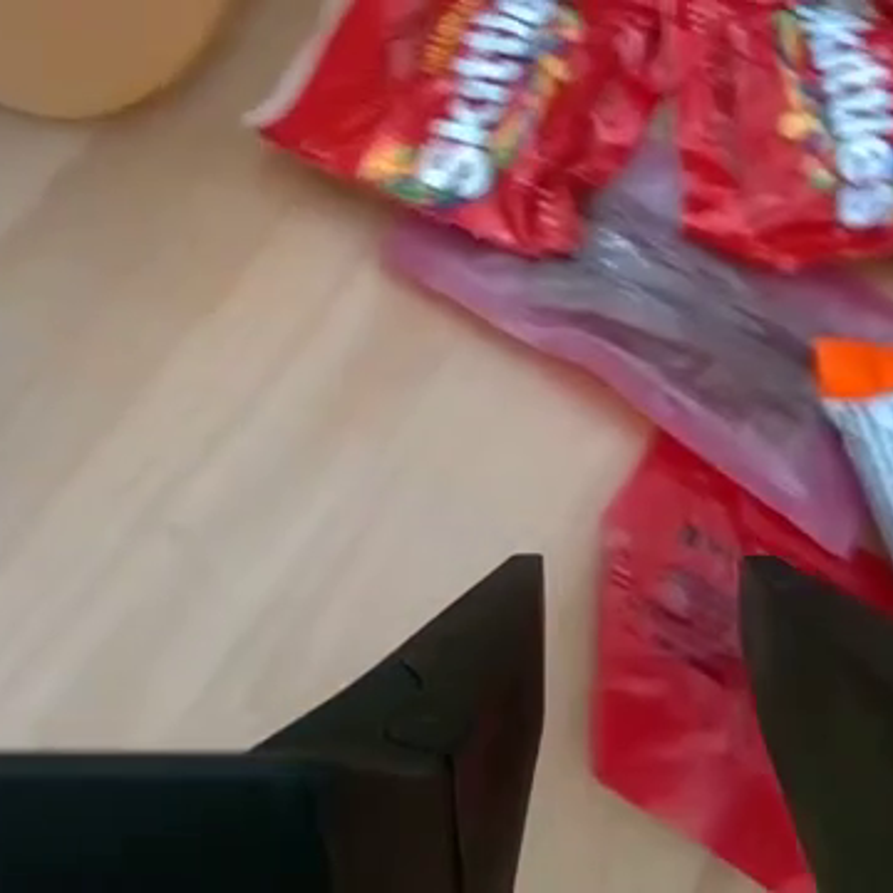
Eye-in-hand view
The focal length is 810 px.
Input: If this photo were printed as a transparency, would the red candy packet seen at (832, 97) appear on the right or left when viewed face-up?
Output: right
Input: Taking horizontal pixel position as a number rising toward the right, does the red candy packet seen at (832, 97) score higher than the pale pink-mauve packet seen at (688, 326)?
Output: yes
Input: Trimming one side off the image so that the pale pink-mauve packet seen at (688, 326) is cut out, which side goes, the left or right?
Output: right
